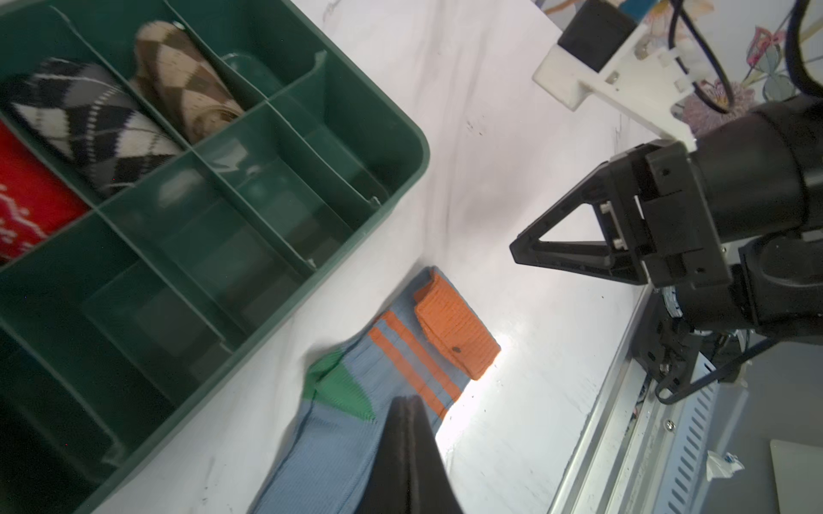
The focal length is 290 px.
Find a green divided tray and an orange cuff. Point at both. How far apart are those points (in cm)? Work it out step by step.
Green divided tray: at (141, 302), depth ≈ 21.0 cm
Orange cuff: at (455, 330), depth ≈ 24.3 cm
Gap across the image ≈ 23.6 cm
Depth gap = 24.3 − 21.0 = 3.3 cm
Distance = √(gap across the image² + depth gap²) = √(23.6² + 3.3²) = 23.8 cm
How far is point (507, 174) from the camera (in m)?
0.338
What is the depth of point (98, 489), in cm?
12.1
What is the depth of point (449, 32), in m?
0.380
